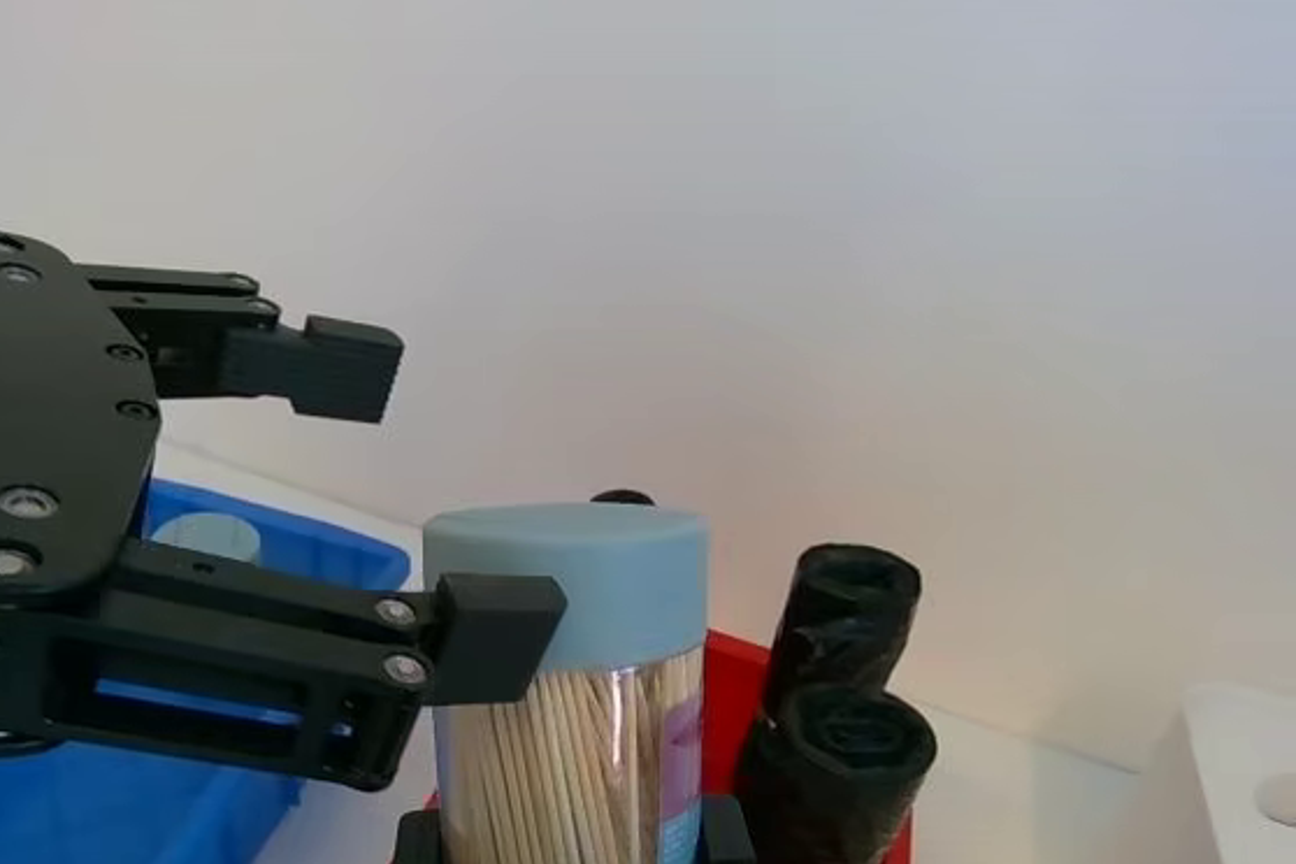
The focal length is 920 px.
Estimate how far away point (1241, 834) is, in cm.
40.0
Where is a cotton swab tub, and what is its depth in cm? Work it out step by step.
Pixel: (565, 765)
Endpoints: (438, 765), (700, 749)
Span in pixels = √((700 - 438)² + (765 - 749)²) = 262 px
Physical span ≈ 3.7 cm
Distance from the camera = focal length · physical span / span in pixels = 920 · 3.7 / 262 = 13.0 cm
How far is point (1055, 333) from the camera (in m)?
0.402
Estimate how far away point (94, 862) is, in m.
0.378
